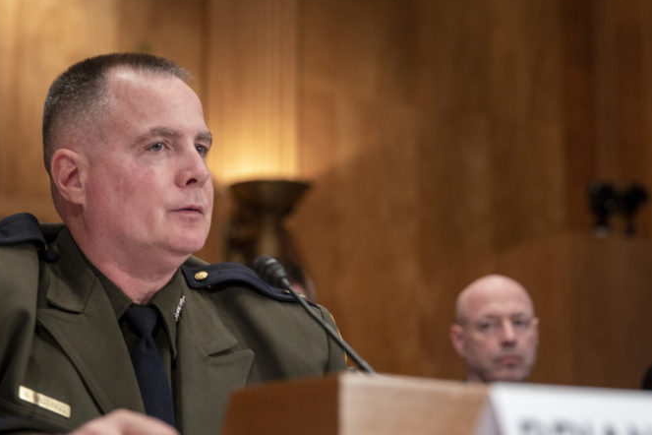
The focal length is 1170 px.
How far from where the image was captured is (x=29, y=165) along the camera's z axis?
5319 millimetres

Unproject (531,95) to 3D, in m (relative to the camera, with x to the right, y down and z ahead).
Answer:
(1.14, -0.67, 6.54)

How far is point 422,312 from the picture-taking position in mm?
6101

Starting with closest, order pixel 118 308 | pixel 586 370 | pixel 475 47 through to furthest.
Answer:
pixel 118 308 < pixel 586 370 < pixel 475 47

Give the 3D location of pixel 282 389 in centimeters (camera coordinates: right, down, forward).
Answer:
(-4, 14, 96)

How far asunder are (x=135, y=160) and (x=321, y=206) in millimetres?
4046

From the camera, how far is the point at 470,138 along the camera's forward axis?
6371 mm

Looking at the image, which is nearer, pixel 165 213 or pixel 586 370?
pixel 165 213

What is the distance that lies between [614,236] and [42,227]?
4.14 metres

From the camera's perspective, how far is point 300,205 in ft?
19.4

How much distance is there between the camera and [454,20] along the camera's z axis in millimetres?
6458

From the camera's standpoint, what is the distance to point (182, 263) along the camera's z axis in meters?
1.96

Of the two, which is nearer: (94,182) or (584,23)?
(94,182)

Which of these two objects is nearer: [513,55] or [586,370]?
[586,370]

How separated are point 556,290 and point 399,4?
6.14 ft

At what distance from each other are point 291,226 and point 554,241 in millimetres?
1277

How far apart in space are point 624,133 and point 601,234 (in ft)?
3.11

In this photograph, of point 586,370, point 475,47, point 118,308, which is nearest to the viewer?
point 118,308

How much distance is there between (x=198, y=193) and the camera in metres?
1.92

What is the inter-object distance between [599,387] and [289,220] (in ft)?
5.58

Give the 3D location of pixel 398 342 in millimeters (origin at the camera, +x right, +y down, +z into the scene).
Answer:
(372, 643, 6020)

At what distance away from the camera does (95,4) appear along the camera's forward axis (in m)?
5.56

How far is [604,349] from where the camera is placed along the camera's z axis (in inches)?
213
